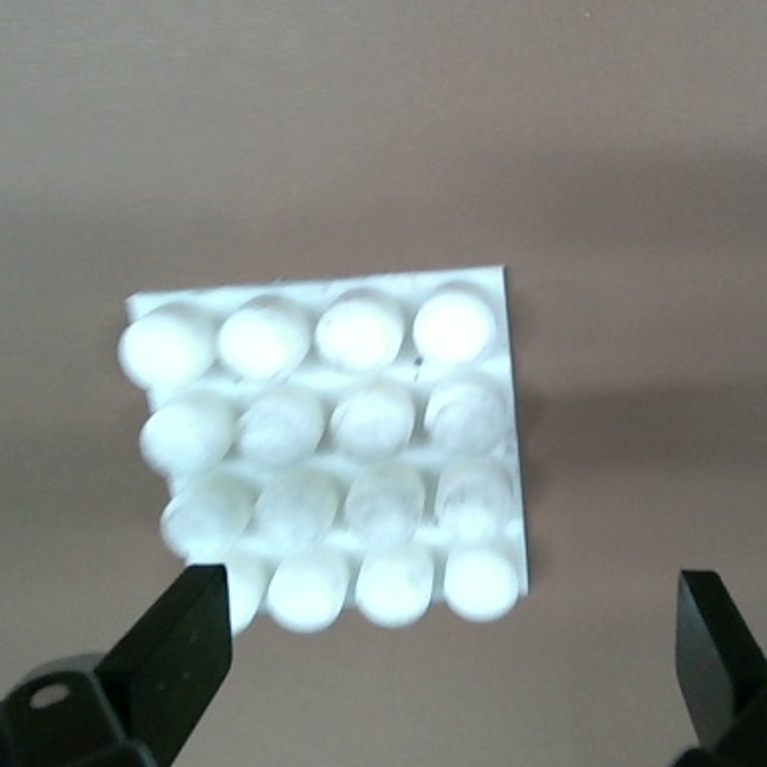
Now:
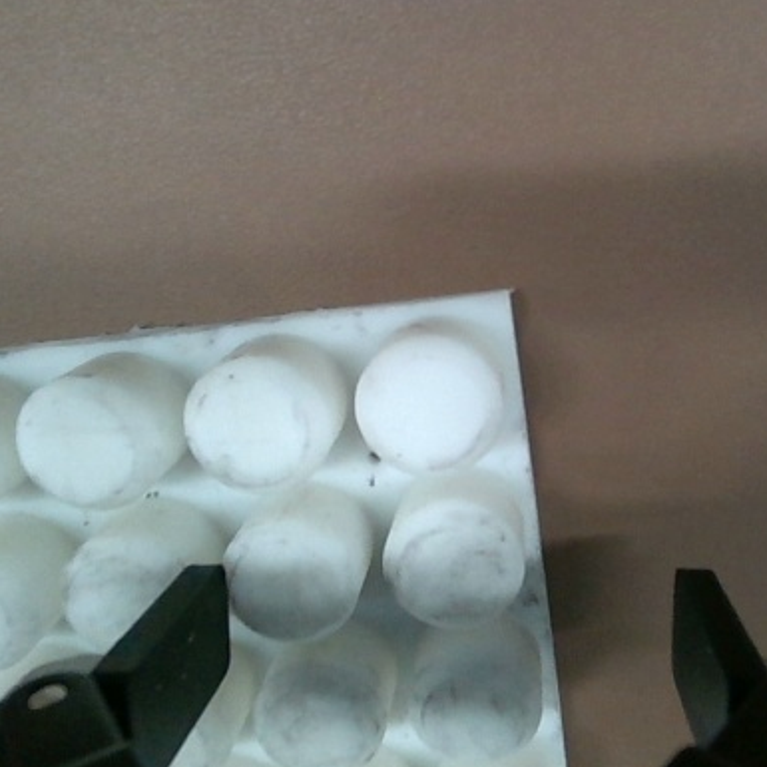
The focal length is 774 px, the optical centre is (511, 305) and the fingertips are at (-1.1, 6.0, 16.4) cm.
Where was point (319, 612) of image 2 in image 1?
[387, 447]
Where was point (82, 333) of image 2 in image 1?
[247, 281]
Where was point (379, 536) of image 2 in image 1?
[422, 405]
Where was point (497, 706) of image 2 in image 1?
[487, 505]
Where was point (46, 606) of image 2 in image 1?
[225, 442]
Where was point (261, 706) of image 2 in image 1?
[350, 501]
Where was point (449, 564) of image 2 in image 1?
[463, 422]
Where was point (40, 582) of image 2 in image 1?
[222, 428]
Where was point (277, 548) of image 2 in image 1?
[366, 409]
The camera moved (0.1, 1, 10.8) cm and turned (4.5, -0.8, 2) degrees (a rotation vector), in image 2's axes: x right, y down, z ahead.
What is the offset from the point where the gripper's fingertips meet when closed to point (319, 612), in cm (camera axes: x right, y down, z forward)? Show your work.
In image 1: (387, 447)
Lens distortion: small
With the camera's turn undone = (387, 447) rotated by (-4.5, 0.8, -2) degrees = (402, 515)
Disparity in y = 515 - 612 = -97 px
Pixels from centre = 515 - 305 = 210 px
Depth = (focal length × move down - pixels from centre × move ahead) / disparity = (774 × 1 - 210 × 10.8) / (-97) = (774 - 2268) / (-97) = -1494 / (-97) = 15.4 cm
Right of the camera = (x - centre x) × depth / focal length = (319 - 511) × 15.4 / 774 = -3.8 cm
Down from the camera = (y - centre y) × depth / focal length = (612 - 305) × 15.4 / 774 = 6.1 cm
From the fingertips = (right, down, depth) - fingertips = (-3.8, 6.1, 15.4) - (-1.1, 6.0, 16.4) = (-2.7, 0.1, -1.0) cm
Would closing now pinch that exact spot? maybe
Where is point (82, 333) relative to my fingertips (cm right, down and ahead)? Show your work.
In image 1: (247, 281)
Lens distortion: small
With the camera's turn undone = (247, 281) rotated by (-4.5, 0.8, -2) degrees = (259, 351)
Disparity in x = 259 - 82 = 177 px
Pixels from centre = 259 - 511 = -252 px
Depth = (focal length × move right - pixels from centre × move ahead) / disparity = (774 × 0.1 - (-252) × 10.8) / 177 = (77.4 - (-2721.6)) / 177 = 2799 / 177 = 15.8 cm
Right of the camera = (x - centre x) × depth / focal length = (82 - 511) × 15.8 / 774 = -8.8 cm
Down from the camera = (y - centre y) × depth / focal length = (333 - 305) × 15.8 / 774 = 0.6 cm
From the fingertips = (right, down, depth) - fingertips = (-8.8, 0.6, 15.8) - (-1.1, 6.0, 16.4) = (-7.7, -5.4, -0.6) cm
Would closing now pinch that exact spot? no
